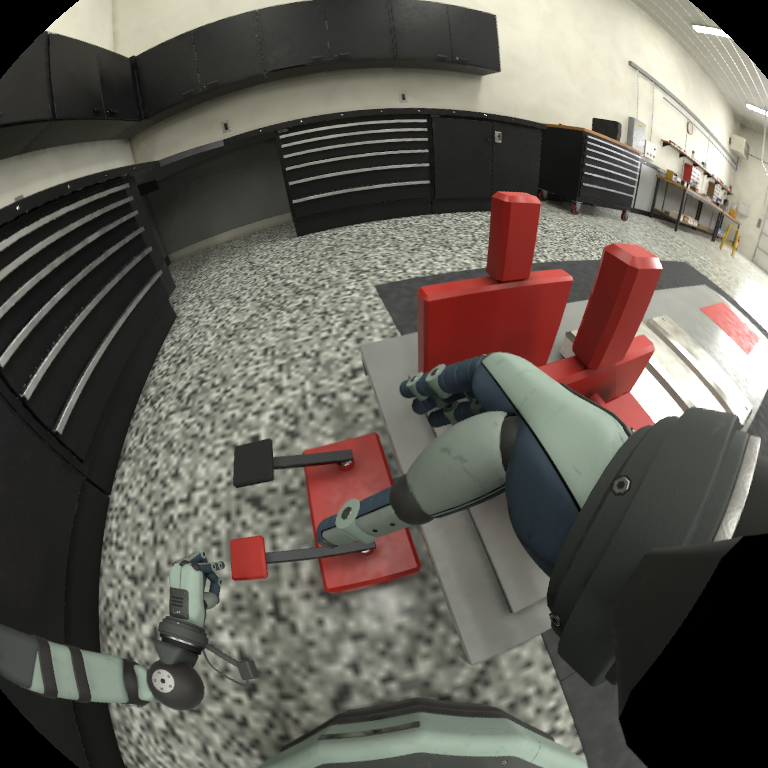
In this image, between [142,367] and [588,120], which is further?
[588,120]

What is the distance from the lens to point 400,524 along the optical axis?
0.311 feet

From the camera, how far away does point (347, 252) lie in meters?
1.709

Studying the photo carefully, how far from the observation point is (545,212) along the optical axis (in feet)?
7.874

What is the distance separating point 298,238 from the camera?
2075mm

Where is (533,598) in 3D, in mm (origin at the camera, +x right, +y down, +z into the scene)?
(213, 306, 306)

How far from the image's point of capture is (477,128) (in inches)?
66.69

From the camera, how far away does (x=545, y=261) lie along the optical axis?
148.6 centimetres

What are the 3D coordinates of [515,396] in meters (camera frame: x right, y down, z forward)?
(0.039, 0.004, 0.082)

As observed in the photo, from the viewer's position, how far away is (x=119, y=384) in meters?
0.840

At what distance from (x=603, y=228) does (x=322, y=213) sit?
9.059 ft

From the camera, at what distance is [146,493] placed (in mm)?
669

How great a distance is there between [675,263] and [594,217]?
1.192 metres

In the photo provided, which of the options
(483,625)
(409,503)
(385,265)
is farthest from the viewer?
(385,265)

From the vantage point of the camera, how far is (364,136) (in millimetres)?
1632

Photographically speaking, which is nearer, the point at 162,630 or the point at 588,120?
the point at 162,630

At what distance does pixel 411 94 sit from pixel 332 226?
1.685 m

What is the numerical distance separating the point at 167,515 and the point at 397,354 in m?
0.790

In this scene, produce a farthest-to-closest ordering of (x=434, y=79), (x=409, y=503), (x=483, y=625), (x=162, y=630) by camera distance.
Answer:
(x=434, y=79) → (x=483, y=625) → (x=162, y=630) → (x=409, y=503)

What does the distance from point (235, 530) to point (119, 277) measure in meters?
1.123

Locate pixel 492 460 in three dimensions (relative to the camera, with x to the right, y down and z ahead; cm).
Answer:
(2.9, 2.0, 7.3)

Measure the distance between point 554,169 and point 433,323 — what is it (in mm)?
3573

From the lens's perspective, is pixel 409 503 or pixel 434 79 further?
pixel 434 79
